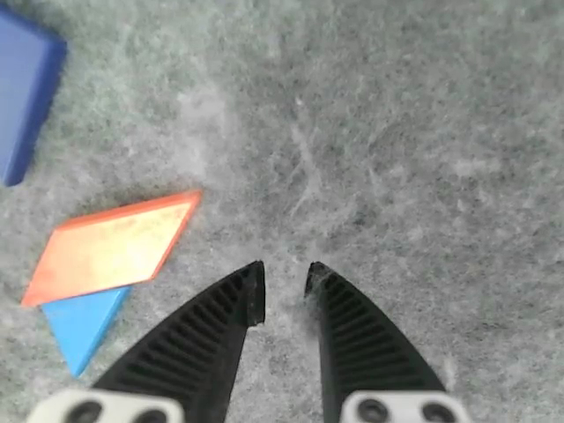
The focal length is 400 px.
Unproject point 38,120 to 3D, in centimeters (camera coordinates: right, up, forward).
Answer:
(-7.7, 2.8, 12.0)

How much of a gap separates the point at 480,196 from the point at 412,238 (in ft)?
0.08

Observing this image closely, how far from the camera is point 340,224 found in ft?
0.43

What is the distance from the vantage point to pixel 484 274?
5.33 inches

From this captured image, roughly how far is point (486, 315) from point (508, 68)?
0.08 metres

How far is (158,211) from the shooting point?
12.5 cm

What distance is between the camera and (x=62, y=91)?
0.400ft

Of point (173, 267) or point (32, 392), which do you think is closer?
point (173, 267)

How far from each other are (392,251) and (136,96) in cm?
9.6

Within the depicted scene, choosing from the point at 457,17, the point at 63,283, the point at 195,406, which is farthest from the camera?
the point at 63,283

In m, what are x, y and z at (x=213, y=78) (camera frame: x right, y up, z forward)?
(-0.023, 0.040, 0.119)

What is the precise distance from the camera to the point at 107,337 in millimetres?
152

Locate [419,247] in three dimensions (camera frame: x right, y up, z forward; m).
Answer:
(0.043, -0.012, 0.133)

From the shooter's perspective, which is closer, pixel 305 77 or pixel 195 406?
pixel 195 406

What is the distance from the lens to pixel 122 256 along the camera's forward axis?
5.09 inches

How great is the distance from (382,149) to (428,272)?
4.6cm

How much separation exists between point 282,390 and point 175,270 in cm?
6.3

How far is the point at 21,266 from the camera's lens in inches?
5.63

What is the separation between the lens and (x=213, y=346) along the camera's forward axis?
0.309 feet

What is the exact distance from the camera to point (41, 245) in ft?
0.46

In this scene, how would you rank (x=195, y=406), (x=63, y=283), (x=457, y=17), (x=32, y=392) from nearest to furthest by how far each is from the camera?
1. (x=195, y=406)
2. (x=457, y=17)
3. (x=63, y=283)
4. (x=32, y=392)

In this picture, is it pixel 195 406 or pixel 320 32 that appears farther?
pixel 320 32
